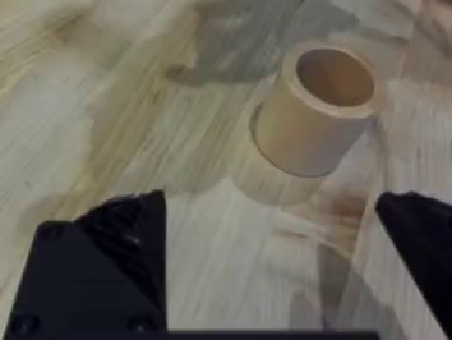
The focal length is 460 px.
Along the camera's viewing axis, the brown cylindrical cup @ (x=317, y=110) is 24.2 cm out.
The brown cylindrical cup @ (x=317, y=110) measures 5.3 cm across.
